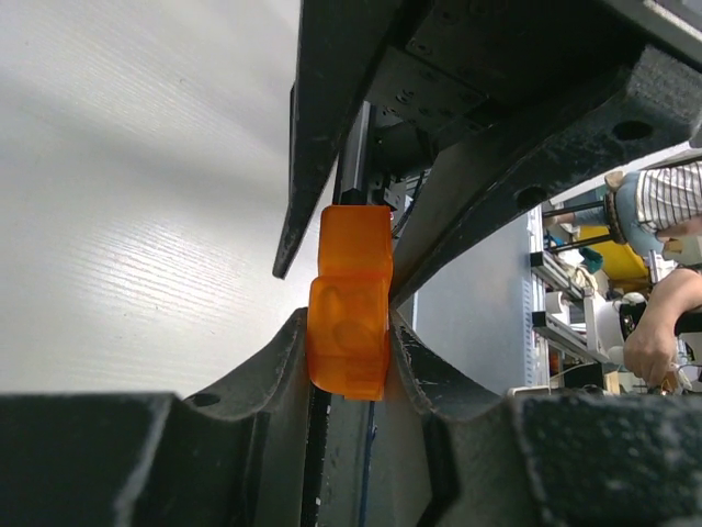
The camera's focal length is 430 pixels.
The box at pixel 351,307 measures 1 inch across.
